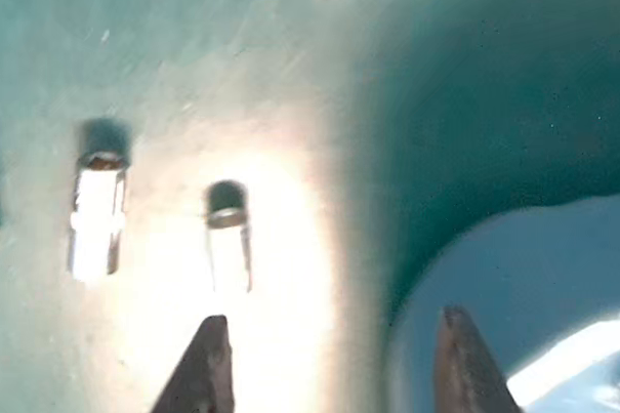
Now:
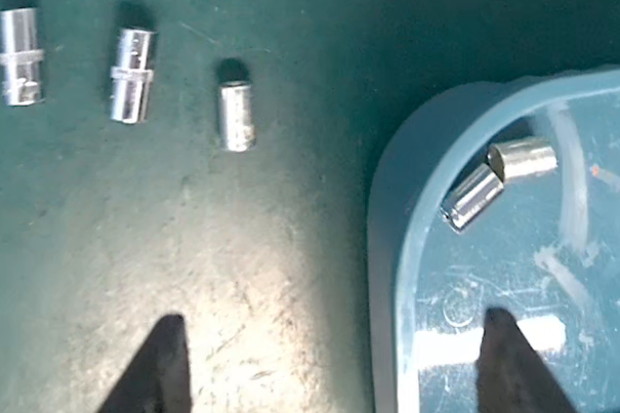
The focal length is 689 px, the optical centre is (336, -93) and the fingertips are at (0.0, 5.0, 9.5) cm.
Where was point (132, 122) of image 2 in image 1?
[100, 278]
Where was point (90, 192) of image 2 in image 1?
[55, 365]
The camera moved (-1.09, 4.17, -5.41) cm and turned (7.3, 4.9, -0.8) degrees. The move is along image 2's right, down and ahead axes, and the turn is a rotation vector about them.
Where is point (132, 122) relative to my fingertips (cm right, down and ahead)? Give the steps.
Match in image 1: (100, 278)
Lens distortion: small
Corrected for the turn = (100, 278) rotated by (-7.3, -4.9, 0.8) degrees = (2, 413)
Shift in y = 413 − 122 = 291 px
Pixels from centre = 413 − (-93) = 506 px
Depth = (focal length × move down − pixels from centre × move ahead) / shift = (689 × 4.17 − 506 × (-5.41)) / 291 = (2873.13 − (-2737.46)) / 291 = 5610.59 / 291 = 19.3 cm
Right of the camera ≈ -5.7 cm
Down from the camera ≈ 5.6 cm
Offset = (right, down, depth) − fingertips = (-5.7, 5.6, 19.3) − (0.0, 5.0, 9.5) = (-5.7, 0.6, 9.8) cm
Would closing now pinch that exact spot? no
